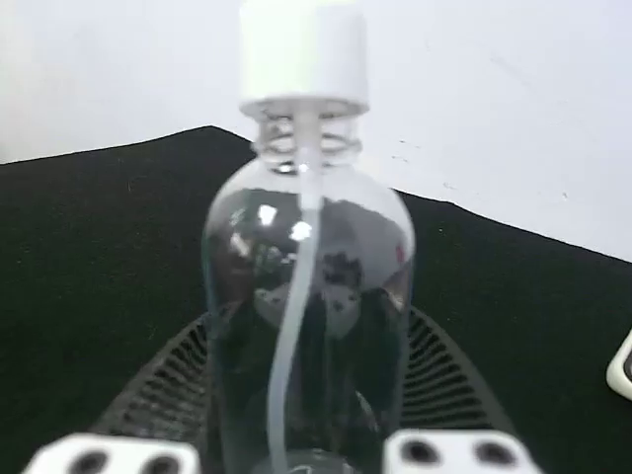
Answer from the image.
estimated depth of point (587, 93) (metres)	0.282
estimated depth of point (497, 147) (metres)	0.325
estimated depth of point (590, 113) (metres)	0.284
